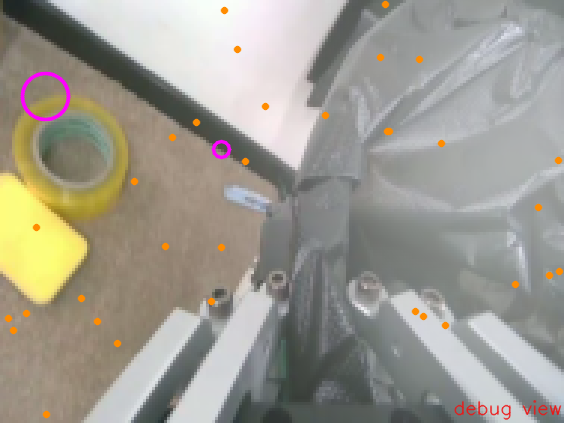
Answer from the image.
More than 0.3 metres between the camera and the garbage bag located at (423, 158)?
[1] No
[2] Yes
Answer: 1
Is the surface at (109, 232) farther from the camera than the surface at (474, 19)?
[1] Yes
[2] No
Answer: 1
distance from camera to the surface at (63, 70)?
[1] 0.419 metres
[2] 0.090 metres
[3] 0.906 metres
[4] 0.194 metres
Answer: 1
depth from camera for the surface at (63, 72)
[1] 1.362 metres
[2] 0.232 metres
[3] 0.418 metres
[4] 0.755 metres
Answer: 3
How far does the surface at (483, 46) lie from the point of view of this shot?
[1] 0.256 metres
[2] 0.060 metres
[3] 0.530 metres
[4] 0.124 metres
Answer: 4
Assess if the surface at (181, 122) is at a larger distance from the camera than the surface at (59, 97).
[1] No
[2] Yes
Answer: 2
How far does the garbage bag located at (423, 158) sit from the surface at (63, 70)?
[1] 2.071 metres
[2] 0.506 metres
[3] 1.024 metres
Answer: 2
